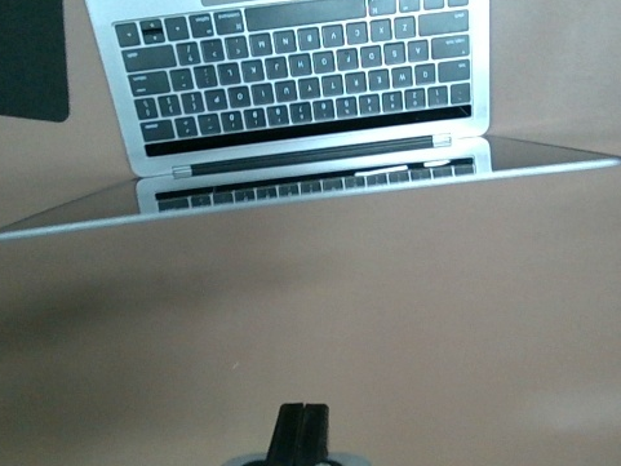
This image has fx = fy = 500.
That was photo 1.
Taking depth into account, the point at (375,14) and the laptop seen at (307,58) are 6.2 centimeters apart.
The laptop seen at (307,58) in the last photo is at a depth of 39.9 centimeters.
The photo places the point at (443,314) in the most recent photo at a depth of 48.8 centimeters.
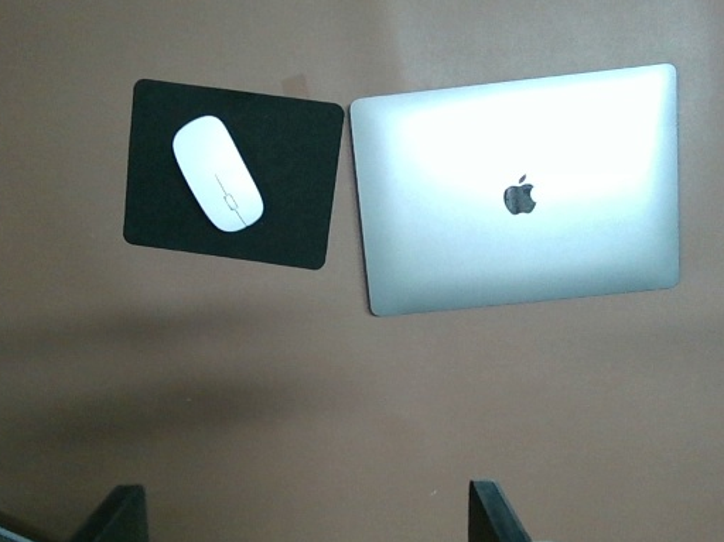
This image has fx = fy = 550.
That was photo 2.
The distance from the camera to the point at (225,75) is 52.4 centimeters.
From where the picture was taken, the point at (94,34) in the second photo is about 51.9 centimeters away.
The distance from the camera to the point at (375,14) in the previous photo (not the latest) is 38.9 centimeters.
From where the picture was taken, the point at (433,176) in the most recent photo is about 53.1 centimeters away.
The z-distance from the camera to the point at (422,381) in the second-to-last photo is 51.6 centimeters.
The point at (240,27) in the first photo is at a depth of 39.0 centimeters.
